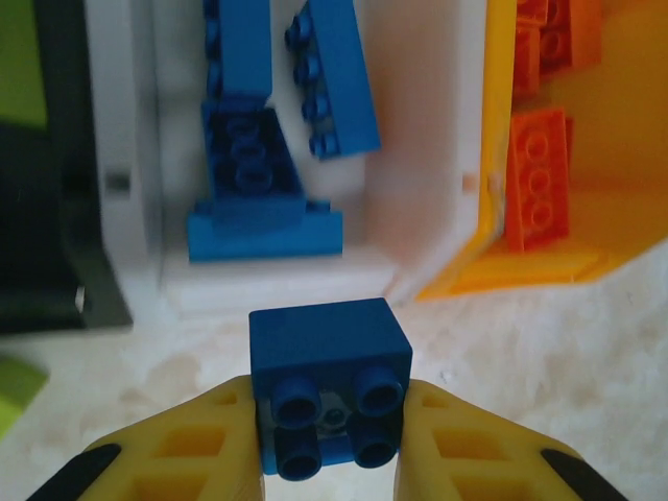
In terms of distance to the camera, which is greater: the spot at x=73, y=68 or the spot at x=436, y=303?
The spot at x=436, y=303 is further.

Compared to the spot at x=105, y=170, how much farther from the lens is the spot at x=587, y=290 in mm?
Approximately 168 millimeters.

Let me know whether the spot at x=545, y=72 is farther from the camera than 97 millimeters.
Yes

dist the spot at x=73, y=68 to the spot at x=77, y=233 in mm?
They're about 42 millimeters apart.

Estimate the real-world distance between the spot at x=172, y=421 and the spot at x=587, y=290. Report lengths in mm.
roughly 288 millimeters

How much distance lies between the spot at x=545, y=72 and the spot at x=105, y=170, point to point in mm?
approx 222 millimeters

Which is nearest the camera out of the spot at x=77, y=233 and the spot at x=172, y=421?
The spot at x=172, y=421 sits closer.

